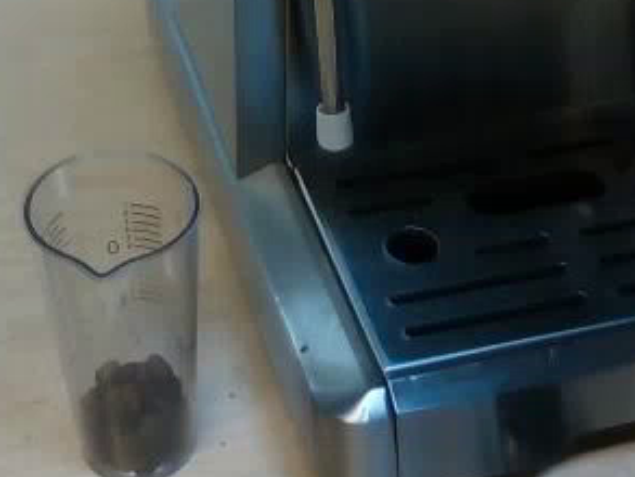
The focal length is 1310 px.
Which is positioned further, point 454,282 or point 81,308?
point 454,282

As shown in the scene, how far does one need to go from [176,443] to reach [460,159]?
0.504ft

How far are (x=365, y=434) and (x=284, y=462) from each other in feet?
0.19

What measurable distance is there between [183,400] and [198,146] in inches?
5.79

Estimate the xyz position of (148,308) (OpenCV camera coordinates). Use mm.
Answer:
(-51, 21, 394)

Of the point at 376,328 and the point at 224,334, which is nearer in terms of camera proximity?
the point at 376,328

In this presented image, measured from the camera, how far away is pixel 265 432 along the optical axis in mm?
473

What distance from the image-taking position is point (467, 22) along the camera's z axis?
1.590ft

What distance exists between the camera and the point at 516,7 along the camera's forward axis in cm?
48.7

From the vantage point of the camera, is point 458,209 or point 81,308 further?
point 458,209

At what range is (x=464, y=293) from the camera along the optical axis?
0.45m

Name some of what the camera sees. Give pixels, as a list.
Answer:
- tall clear measuring glass [115, 267]

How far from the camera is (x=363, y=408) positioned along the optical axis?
0.41 m

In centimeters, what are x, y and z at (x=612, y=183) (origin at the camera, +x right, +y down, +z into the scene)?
(11.1, -2.1, 49.6)

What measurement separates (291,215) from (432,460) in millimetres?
107

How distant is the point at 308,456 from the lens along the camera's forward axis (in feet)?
1.45

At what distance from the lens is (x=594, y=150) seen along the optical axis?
1.672 feet

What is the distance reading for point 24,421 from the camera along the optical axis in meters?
0.47
